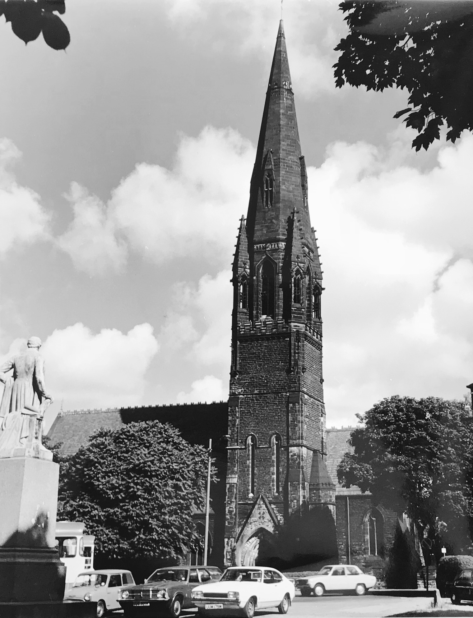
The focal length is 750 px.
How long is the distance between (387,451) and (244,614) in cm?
2355

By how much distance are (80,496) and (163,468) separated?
4822 mm

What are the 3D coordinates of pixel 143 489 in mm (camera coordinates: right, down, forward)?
(-5139, 9952, 41219)

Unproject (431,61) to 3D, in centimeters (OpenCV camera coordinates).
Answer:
(209, -266, 802)

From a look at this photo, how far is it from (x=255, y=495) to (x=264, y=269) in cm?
1525

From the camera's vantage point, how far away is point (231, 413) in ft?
162

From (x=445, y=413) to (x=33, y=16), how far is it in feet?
127

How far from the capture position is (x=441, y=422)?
1606 inches

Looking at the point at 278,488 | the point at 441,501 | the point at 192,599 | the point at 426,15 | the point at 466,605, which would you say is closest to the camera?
the point at 426,15

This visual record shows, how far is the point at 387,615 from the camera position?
2067 centimetres

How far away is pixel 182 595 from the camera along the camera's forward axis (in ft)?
66.0

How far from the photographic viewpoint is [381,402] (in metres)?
42.2

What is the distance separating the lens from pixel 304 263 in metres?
51.0

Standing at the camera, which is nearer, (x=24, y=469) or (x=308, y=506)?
(x=24, y=469)

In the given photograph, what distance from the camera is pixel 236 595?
18406mm

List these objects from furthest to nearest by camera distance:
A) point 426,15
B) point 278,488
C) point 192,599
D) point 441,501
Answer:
point 278,488 > point 441,501 > point 192,599 > point 426,15

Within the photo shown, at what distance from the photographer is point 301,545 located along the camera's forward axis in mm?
44156

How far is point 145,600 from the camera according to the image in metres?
19.6

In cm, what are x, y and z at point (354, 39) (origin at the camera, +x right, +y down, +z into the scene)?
(127, -291, 806)

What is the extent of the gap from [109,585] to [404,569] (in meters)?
24.0

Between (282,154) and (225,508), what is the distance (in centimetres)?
2497

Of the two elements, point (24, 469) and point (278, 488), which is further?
point (278, 488)

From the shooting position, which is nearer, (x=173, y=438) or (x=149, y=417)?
(x=173, y=438)
